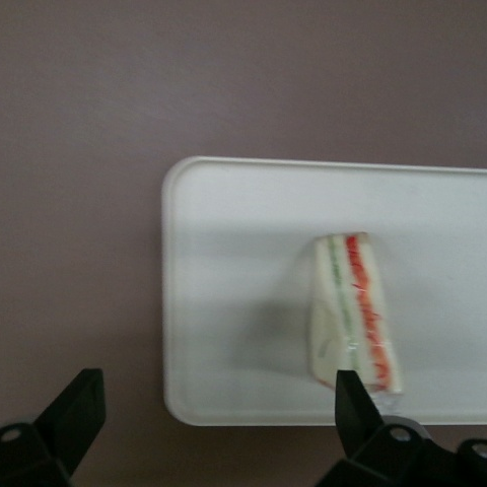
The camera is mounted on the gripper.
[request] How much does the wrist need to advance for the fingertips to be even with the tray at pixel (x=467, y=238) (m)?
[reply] 0.222
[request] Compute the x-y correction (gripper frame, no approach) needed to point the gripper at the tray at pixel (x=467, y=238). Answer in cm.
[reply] 22.2 right; 2.5 up
